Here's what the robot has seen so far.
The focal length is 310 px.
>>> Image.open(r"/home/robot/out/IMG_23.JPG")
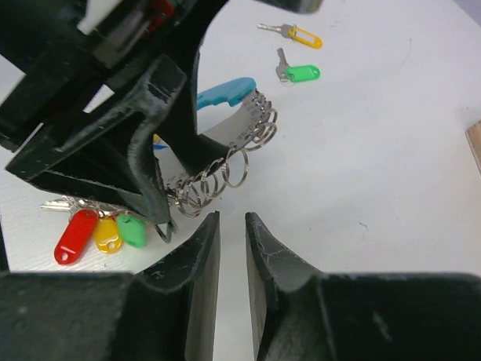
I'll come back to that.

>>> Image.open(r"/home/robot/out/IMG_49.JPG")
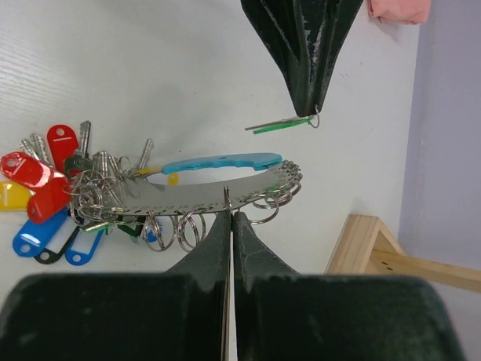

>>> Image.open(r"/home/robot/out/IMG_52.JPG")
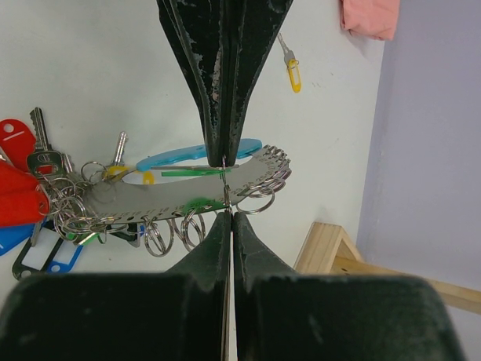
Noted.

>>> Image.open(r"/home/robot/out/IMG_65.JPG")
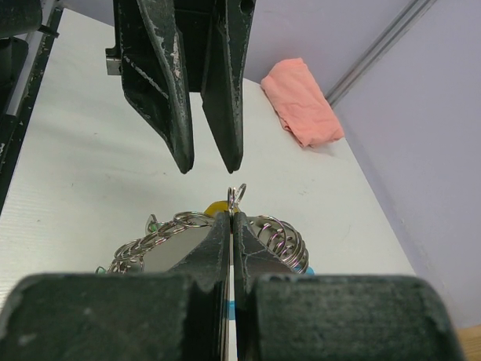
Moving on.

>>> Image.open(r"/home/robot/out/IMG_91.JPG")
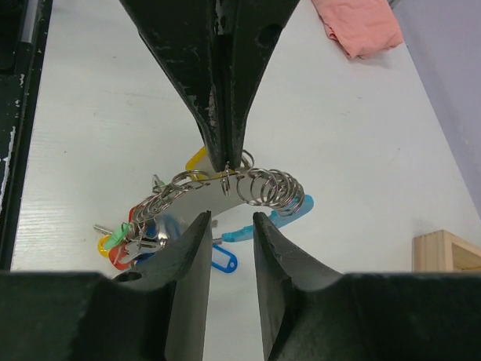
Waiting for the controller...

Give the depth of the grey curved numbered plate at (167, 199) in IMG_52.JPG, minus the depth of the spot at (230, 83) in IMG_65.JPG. 0.032 m
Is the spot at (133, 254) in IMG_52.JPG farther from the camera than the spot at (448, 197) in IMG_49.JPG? no
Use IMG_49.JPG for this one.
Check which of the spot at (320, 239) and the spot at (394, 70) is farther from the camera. the spot at (394, 70)
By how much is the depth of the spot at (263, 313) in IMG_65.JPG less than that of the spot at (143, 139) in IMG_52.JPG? 0.258 m
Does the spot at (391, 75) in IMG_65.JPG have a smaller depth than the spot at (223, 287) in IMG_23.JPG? no
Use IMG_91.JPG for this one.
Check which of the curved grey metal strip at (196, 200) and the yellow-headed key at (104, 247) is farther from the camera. the yellow-headed key
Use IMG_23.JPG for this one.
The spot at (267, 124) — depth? ~0.176 m
